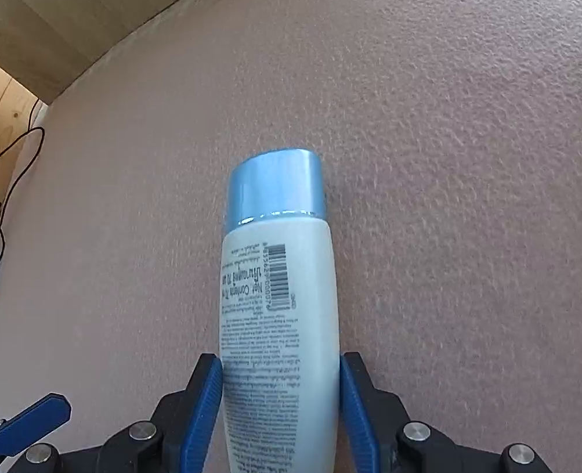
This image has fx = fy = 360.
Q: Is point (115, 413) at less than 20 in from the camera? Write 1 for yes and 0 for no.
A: 1
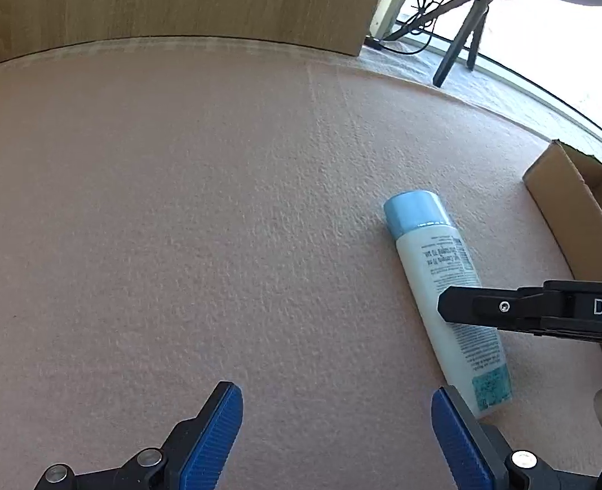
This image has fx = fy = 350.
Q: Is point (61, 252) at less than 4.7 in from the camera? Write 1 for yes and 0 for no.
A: 0
